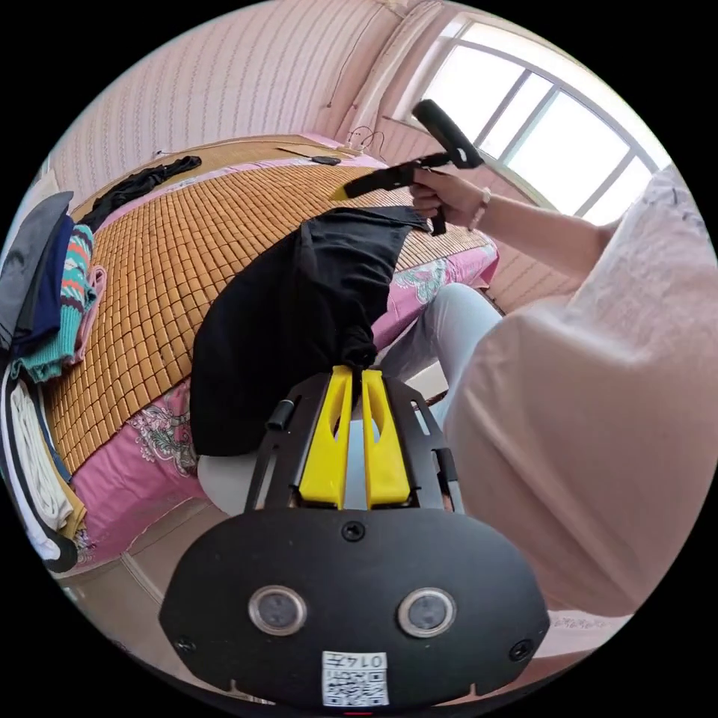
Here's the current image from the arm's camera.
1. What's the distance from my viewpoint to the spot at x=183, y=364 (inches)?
~11.9 in
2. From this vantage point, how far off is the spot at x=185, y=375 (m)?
~0.297 m
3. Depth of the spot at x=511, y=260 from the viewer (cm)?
~146.1 cm
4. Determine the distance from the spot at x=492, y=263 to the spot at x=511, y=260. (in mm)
~721 mm
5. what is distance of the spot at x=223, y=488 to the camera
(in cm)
~27.7 cm
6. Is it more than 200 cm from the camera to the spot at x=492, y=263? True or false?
false
